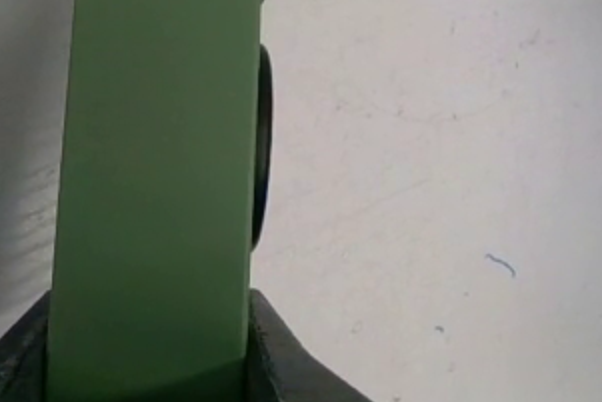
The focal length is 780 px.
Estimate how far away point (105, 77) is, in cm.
11.1
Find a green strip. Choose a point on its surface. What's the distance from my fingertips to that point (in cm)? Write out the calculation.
Where the fingertips would meet: pixel (157, 299), depth ≈ 14.8 cm
Green strip: pixel (145, 353), depth ≈ 10.9 cm
Ahead = object depth - fingertip depth = 10.9 - 14.8 = -3.9 cm
Right of the fingertips ≈ 0.0 cm
Down from the fingertips ≈ 0.1 cm
Straight-line distance = √(ahead² + right² + down²) = √((-3.9)² + 0.0² + 0.1²) = 3.9 cm
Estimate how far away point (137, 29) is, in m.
0.112
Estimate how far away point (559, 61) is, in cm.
32.4
